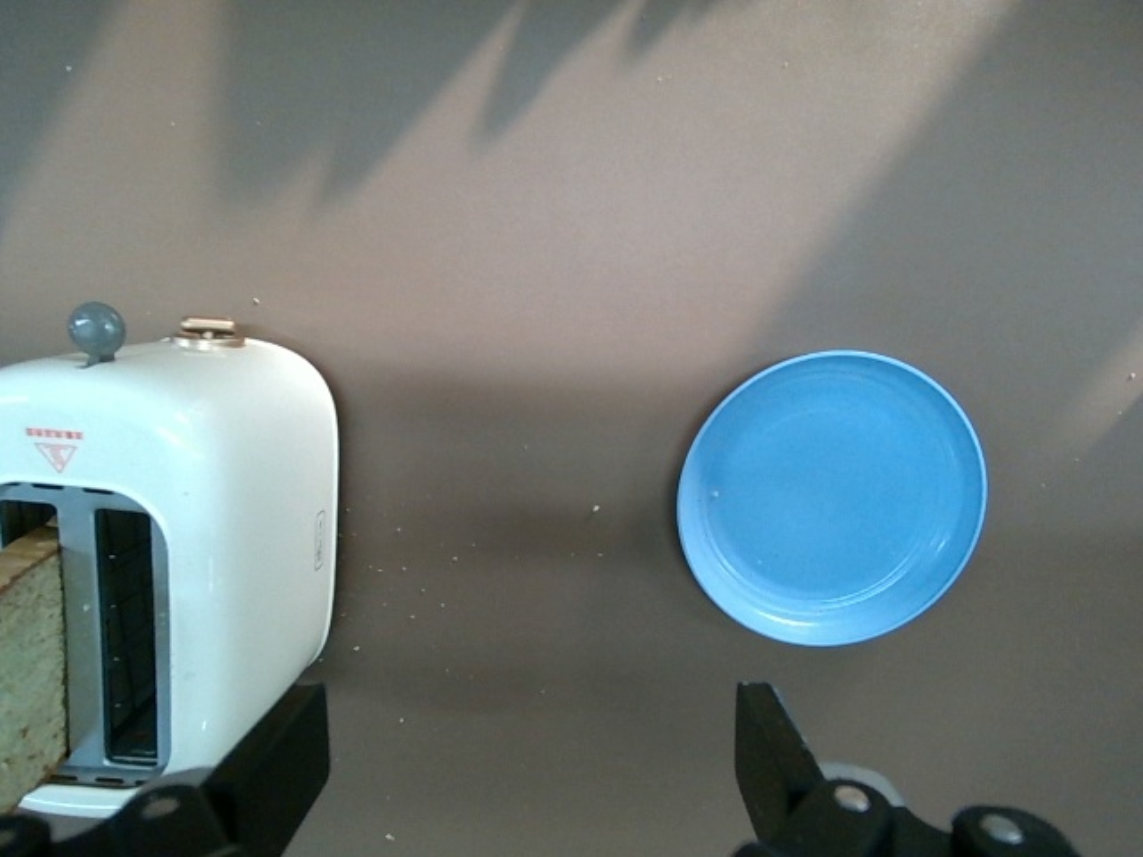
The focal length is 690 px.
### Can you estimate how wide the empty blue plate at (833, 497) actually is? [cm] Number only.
20.1

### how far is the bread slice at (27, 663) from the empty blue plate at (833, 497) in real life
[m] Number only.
0.445

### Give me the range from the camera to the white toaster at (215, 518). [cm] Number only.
30.8

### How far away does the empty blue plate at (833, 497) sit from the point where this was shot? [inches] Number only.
18.3

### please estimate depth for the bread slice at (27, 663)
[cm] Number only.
29.4

